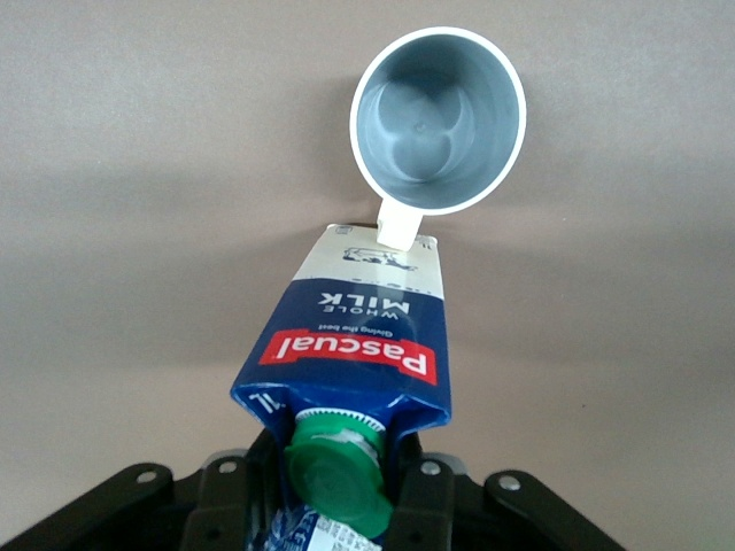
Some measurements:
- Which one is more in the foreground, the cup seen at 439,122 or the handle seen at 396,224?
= handle
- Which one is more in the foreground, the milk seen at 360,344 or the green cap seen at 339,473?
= green cap
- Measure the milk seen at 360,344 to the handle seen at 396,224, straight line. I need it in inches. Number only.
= 3.9
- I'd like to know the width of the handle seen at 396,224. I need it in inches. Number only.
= 0.9
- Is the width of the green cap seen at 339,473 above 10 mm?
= yes
